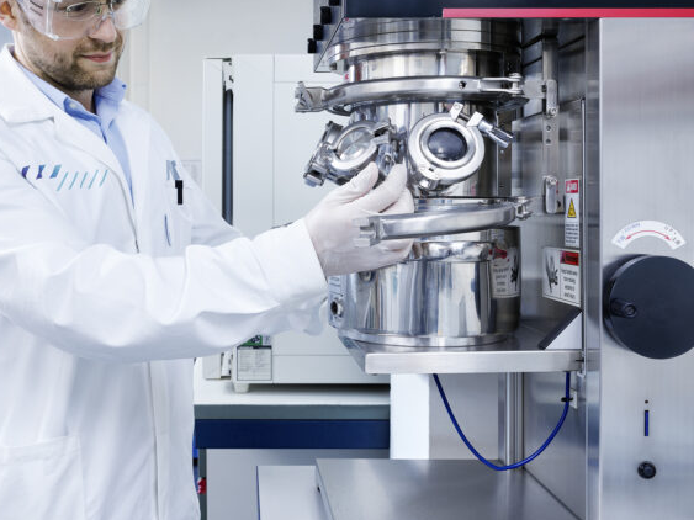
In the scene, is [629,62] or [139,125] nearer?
[629,62]

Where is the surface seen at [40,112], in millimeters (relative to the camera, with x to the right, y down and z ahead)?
(-423, -203, 1072)

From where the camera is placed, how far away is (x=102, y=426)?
1081 millimetres

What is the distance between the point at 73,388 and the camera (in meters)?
1.06

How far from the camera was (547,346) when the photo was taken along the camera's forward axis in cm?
93

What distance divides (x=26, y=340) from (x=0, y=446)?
0.14 meters

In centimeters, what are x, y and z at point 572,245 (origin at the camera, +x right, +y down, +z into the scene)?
(27, -2, 98)

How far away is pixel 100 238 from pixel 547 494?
0.70 meters

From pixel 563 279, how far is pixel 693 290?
170 mm

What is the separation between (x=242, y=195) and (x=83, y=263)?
1063 millimetres

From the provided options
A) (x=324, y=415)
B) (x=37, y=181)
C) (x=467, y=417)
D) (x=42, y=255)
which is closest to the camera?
(x=42, y=255)

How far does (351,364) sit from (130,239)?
892mm

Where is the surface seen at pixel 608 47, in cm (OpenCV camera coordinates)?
(29, -23, 87)

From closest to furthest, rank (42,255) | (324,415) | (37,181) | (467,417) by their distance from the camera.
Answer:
(42,255)
(37,181)
(467,417)
(324,415)

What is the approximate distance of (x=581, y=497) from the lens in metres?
1.01

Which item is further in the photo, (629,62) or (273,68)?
(273,68)

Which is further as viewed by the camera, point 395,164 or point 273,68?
point 273,68

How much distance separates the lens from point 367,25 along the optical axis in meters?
0.95

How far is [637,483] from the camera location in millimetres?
899

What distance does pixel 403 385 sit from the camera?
1.54 meters

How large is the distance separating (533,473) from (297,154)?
1.00m

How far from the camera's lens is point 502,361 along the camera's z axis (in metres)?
0.92

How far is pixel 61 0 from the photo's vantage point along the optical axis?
0.99 m
